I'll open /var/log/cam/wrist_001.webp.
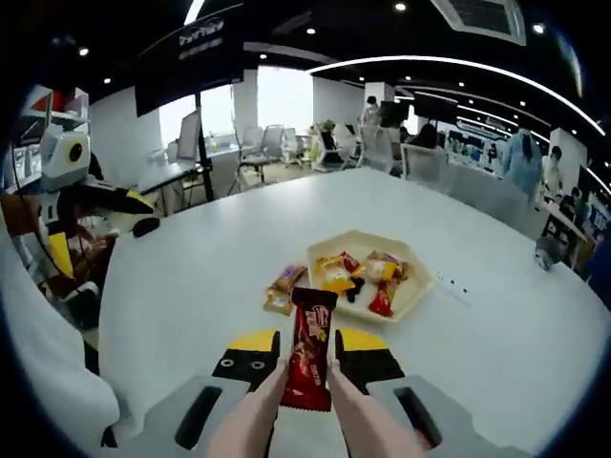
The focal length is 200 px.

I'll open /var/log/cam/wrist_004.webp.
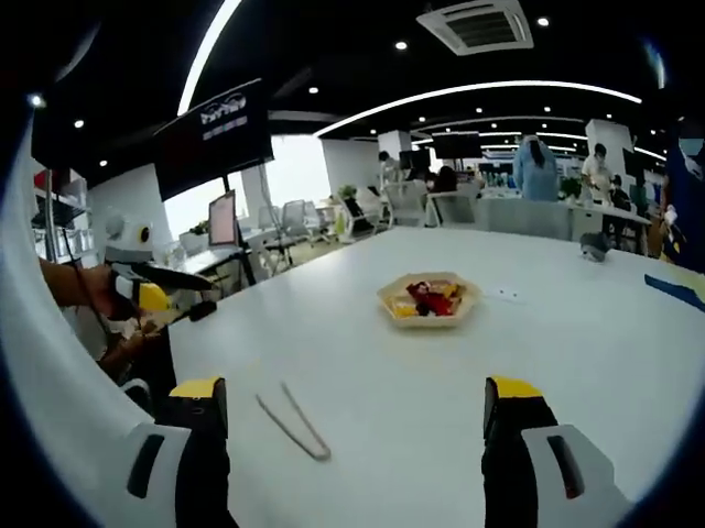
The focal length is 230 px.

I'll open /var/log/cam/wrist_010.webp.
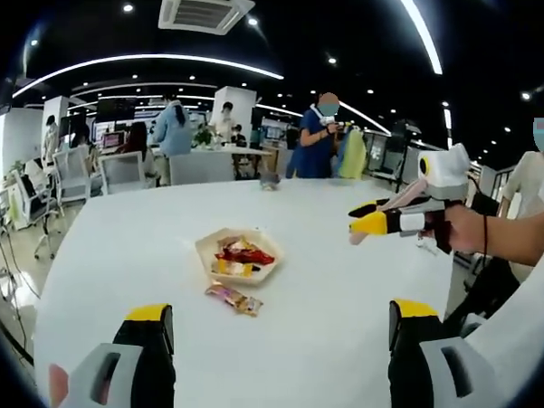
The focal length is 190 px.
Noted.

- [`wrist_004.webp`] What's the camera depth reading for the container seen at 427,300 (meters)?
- about 0.435 meters
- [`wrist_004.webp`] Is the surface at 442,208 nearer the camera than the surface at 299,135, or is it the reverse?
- the surface at 442,208
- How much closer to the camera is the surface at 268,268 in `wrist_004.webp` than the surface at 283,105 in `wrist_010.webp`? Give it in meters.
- 3.138 meters
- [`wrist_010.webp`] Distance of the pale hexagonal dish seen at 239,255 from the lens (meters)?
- about 0.424 meters
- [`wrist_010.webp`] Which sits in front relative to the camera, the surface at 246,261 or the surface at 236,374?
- the surface at 236,374
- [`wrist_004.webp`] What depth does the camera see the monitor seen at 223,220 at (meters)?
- about 0.868 meters
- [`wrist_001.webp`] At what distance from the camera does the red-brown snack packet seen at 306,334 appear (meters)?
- about 0.129 meters
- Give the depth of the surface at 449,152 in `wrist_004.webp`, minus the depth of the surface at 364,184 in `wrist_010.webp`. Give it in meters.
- 0.662 meters
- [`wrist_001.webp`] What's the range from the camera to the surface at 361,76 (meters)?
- about 4.548 meters
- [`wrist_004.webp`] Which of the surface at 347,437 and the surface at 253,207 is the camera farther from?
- the surface at 253,207
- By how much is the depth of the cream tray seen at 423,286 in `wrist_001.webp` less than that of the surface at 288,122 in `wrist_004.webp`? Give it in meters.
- 4.033 meters
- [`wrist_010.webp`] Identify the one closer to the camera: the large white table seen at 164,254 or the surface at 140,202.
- the large white table seen at 164,254
